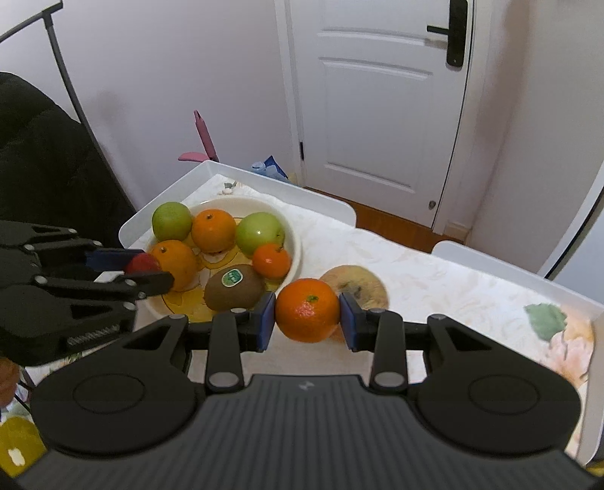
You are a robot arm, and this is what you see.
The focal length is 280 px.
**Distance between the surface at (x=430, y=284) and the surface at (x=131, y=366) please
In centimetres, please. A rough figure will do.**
30 centimetres

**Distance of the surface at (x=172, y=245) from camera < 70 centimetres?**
yes

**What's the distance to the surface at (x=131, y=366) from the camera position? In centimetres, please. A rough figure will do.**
5 centimetres

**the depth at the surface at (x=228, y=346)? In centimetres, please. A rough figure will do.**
7 centimetres

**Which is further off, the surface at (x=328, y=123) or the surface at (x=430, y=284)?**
the surface at (x=328, y=123)

